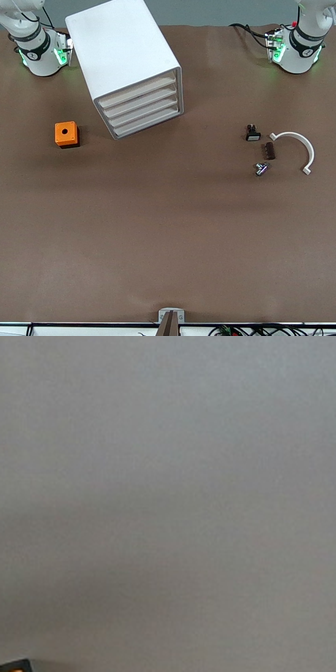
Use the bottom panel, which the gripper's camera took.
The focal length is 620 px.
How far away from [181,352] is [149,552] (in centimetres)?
20.7

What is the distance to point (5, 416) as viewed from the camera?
62.0 centimetres

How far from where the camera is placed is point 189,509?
633mm

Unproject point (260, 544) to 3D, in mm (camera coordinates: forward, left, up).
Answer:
(639, -96, -41)

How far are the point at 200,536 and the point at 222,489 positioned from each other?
5.4 centimetres

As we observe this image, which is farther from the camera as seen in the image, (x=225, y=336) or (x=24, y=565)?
(x=24, y=565)

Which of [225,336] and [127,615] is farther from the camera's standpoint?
[127,615]

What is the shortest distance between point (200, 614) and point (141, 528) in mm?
110

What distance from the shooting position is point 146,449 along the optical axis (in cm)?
62.4

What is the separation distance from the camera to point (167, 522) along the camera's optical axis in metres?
0.64

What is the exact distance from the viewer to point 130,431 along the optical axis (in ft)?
2.04

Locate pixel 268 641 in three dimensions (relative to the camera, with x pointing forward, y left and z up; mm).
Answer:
(655, -106, -144)

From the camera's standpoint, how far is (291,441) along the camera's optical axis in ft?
2.04

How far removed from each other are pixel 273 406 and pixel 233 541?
0.14 metres

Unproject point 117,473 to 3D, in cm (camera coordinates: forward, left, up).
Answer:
(62.8, 5.1, 3.2)

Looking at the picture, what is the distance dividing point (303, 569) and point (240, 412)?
0.576 feet

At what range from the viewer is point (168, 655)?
0.66 m

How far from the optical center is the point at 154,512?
63.4cm

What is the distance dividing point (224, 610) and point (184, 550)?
7.7 cm

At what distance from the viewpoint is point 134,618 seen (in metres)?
0.65
